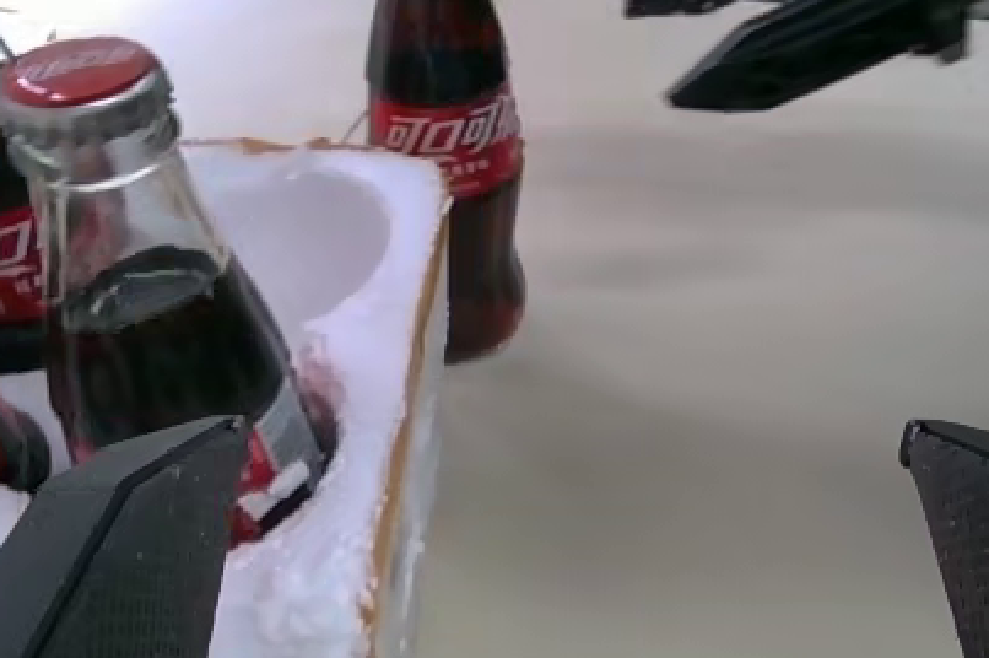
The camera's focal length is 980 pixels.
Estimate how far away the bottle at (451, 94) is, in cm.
31.7
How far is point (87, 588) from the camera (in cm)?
6.7
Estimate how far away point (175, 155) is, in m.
0.171
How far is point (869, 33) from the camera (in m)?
0.289
